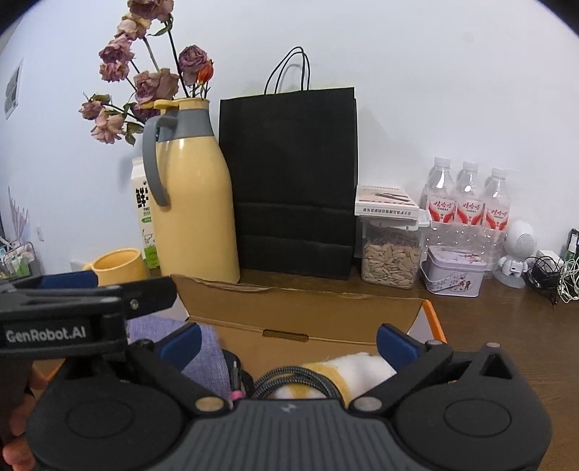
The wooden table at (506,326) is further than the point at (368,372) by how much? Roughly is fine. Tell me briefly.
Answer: Around 0.10 m, I think.
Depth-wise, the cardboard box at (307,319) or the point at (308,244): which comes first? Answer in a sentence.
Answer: The nearer one is the cardboard box at (307,319).
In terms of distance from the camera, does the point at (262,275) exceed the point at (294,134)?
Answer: yes
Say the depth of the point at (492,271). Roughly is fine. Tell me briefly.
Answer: Depth: 0.45 m.
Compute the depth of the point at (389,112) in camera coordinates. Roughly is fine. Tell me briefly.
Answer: About 0.44 m from the camera.
